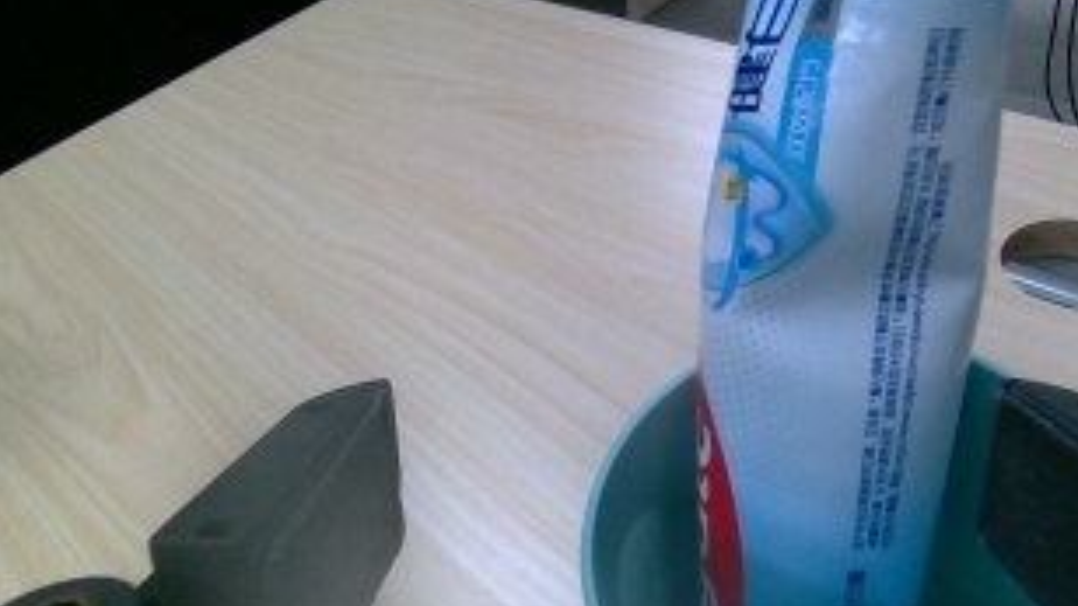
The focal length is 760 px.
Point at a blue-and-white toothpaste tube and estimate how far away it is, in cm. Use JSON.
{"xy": [852, 183], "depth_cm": 10.9}
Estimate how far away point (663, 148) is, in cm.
37.0
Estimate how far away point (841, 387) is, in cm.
12.3
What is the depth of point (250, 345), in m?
0.33
